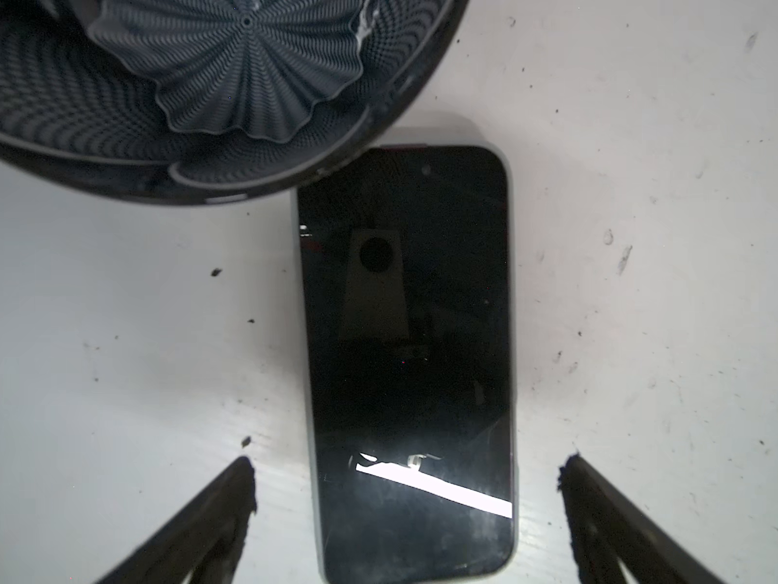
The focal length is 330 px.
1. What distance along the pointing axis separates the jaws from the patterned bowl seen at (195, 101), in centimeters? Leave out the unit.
4.2
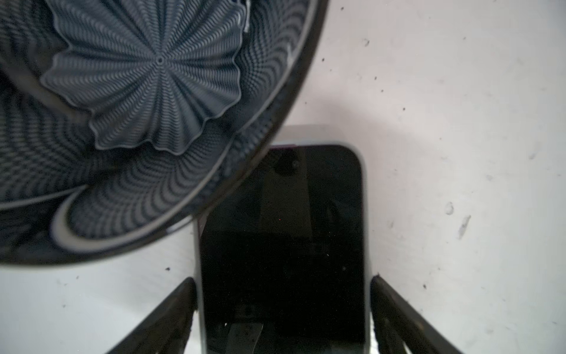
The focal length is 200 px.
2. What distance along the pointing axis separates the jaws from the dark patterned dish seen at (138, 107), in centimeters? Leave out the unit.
2.0
